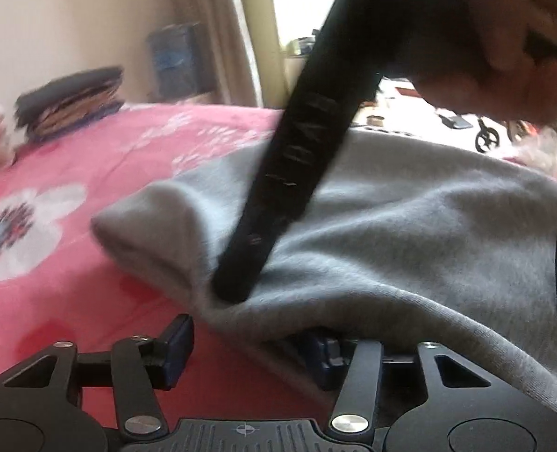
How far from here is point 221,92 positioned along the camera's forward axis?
5.548 feet

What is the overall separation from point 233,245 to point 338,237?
81mm

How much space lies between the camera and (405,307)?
0.111 meters

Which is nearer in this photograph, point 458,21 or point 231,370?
point 458,21

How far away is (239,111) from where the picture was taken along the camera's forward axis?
54.8 centimetres

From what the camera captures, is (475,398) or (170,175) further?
(170,175)

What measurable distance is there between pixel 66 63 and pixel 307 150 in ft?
5.845

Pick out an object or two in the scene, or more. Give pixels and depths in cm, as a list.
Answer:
- grey garment (409,233): 18.8 cm
- pink flowered bedspread (12,308): 19.6 cm

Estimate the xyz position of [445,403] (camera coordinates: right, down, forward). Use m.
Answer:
(0.038, 0.039, 0.065)

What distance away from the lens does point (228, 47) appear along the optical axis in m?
1.605

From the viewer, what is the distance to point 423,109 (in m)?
2.334

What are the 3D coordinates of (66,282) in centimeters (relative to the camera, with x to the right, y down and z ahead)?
(-15.6, 4.1, 22.3)

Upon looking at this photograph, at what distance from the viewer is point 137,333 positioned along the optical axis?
17.9cm

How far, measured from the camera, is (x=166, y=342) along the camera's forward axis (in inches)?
4.05

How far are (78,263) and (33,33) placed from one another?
162.2 centimetres

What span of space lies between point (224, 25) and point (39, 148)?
1.264 metres

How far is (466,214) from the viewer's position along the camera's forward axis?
0.645ft

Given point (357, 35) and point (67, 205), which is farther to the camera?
point (67, 205)
